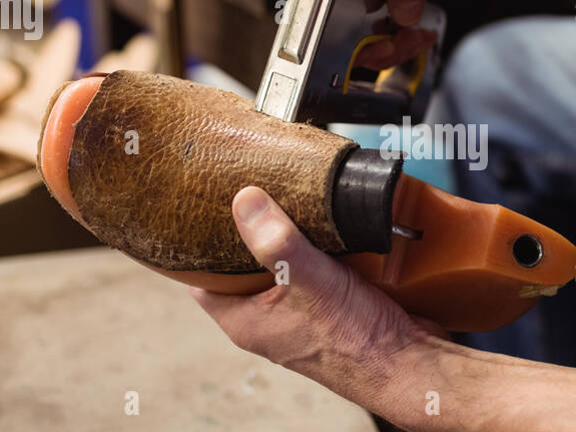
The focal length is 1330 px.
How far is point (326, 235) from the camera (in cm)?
70.0
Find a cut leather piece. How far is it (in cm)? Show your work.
Position in the image: (194, 170)
Edges: (69, 154), (333, 191)
Span in pixels = √((333 - 69)² + (191 - 154)²) = 267 px
Real span ≈ 14.3 cm
Depth = focal length · real span / span in pixels = 1330 · 14.3 / 267 = 71.2 cm
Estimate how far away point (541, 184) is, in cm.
102.9
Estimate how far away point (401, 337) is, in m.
0.719
